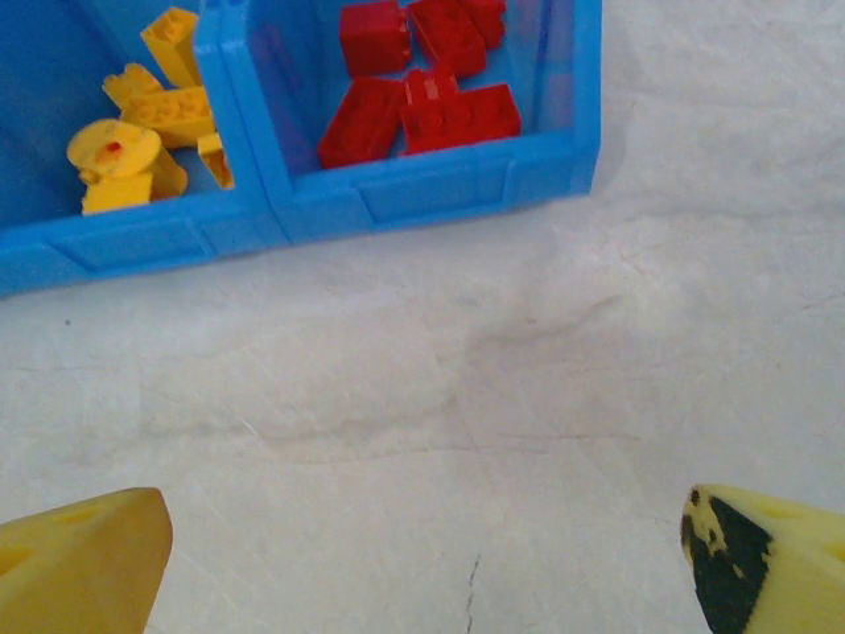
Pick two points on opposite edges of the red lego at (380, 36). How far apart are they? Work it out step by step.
Real size ≈ 4.5 cm
Endpoints: (341, 42), (410, 33)
Apparent size = sqrt((410 - 341)^2 + (42 - 33)^2) = 70 px
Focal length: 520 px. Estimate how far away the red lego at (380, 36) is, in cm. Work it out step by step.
Distance from the camera = focal length * real size / apparent size = 520 * 4.5 / 70 = 33.4 cm
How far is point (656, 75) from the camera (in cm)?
32.2
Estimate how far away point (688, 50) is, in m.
0.329
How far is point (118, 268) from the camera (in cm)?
26.9
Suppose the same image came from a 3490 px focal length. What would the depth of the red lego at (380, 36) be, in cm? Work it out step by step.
Distance from the camera = focal length * real size / apparent size = 3490 * 4.5 / 70 = 224.4 cm
